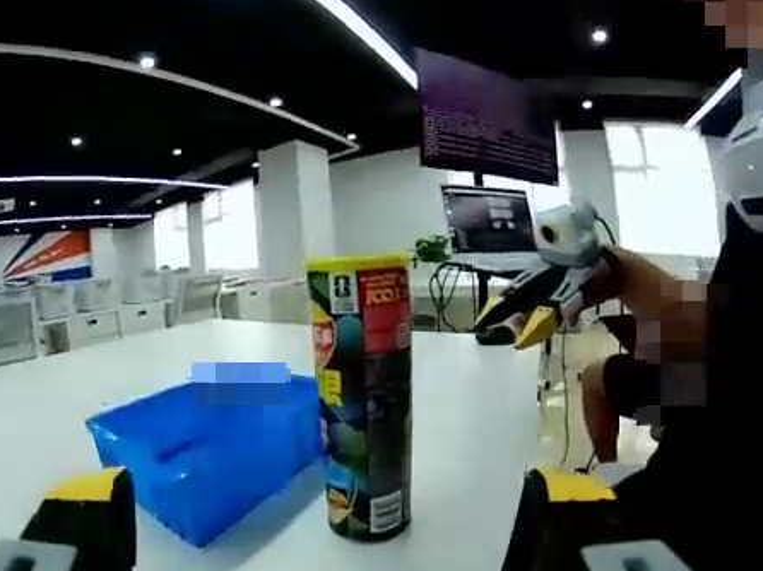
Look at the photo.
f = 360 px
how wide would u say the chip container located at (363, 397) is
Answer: 2.3 in
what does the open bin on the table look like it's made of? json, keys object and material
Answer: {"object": "open bin", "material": "plastic"}
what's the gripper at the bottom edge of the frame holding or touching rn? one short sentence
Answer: Nothing, its jaws are open and empty.
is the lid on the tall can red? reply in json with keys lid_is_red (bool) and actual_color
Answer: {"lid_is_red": false, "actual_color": "yellow"}
